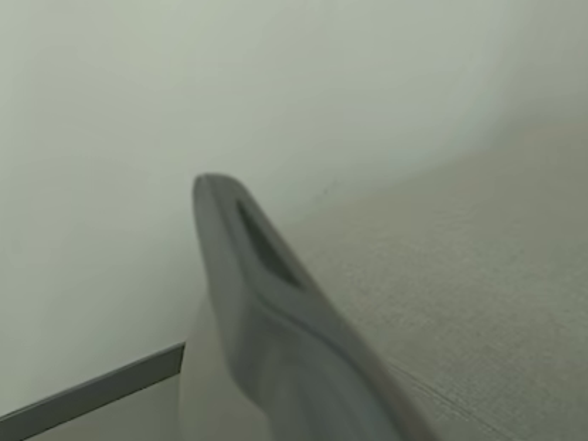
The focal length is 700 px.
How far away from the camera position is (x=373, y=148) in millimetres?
1136

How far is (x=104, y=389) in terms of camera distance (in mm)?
935

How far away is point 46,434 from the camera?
0.883 meters

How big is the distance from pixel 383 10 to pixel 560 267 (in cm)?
52.7

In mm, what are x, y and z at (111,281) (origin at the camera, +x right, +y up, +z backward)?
(-222, -81, -872)

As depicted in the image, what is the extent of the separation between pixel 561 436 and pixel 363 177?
679mm

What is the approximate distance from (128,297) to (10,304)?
0.554ft

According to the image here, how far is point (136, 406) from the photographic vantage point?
3.117 feet

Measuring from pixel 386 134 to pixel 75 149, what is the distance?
0.542m

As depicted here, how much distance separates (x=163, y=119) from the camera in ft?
2.714

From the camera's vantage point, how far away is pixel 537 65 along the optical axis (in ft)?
4.510

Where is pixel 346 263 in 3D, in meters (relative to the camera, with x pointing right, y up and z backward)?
(0.039, -0.033, -0.623)

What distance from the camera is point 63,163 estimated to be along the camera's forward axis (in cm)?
75.0

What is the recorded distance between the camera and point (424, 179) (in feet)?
2.576

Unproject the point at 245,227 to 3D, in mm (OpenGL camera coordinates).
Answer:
(-6, -1, -96)

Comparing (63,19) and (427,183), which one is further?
(427,183)

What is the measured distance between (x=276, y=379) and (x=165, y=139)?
778 mm

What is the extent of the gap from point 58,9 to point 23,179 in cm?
19.1

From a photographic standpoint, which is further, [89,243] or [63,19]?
[89,243]

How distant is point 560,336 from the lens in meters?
0.543
